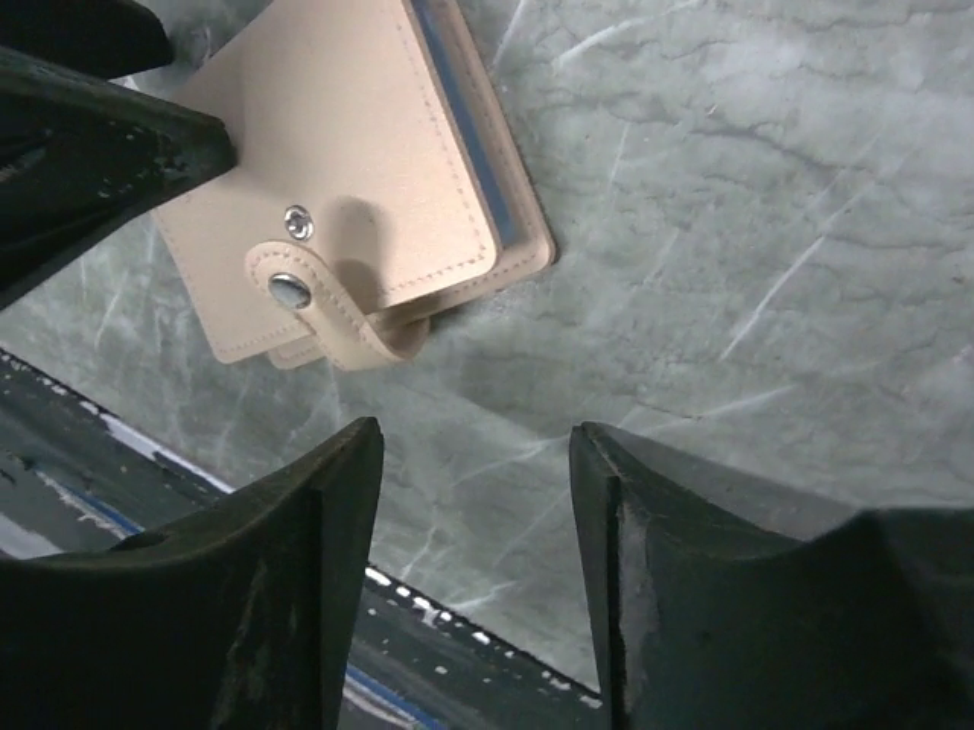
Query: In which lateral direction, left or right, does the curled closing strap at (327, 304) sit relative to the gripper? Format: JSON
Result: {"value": "left"}
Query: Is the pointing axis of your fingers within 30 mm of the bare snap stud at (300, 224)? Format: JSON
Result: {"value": false}
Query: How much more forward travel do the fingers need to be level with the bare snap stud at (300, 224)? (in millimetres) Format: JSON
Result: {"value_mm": 35}
